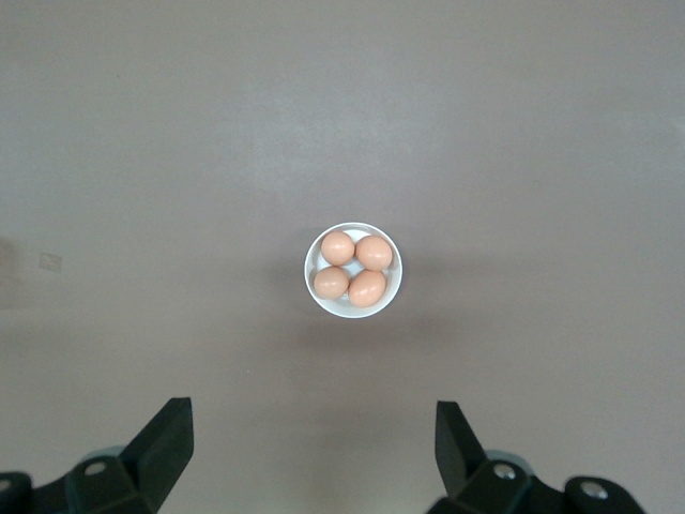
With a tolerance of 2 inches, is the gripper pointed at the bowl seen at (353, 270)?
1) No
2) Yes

2) Yes

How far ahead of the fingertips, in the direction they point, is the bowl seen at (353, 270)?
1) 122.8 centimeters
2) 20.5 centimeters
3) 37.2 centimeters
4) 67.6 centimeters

3) 37.2 centimeters

